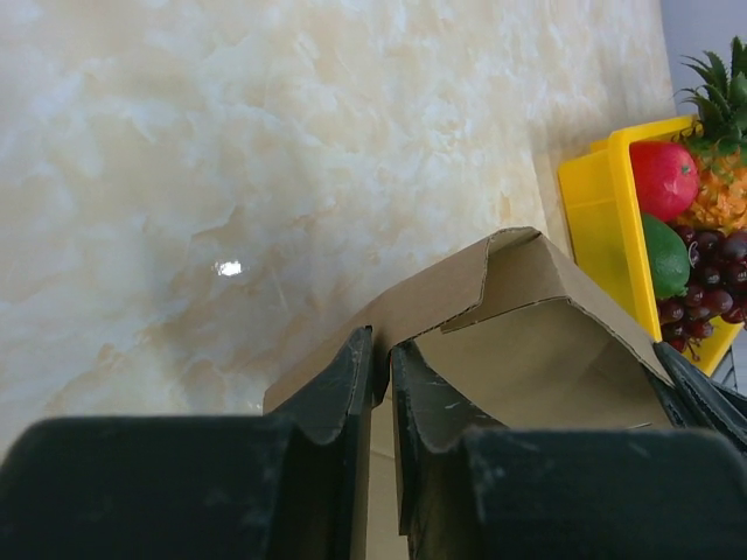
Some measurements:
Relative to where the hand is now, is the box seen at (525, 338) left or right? Right, as far as I can tell.
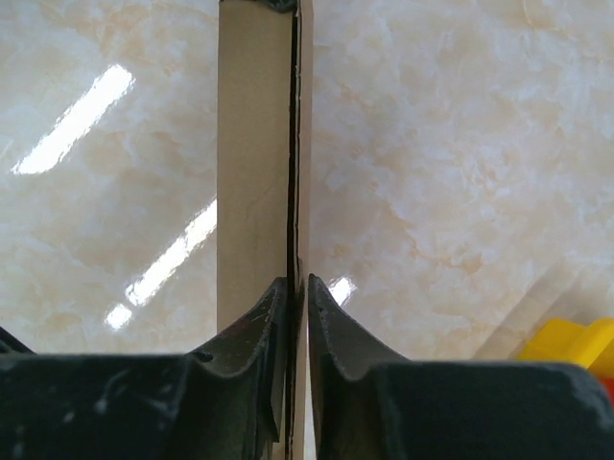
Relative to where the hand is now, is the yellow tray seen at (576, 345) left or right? Right, as far as I can tell.
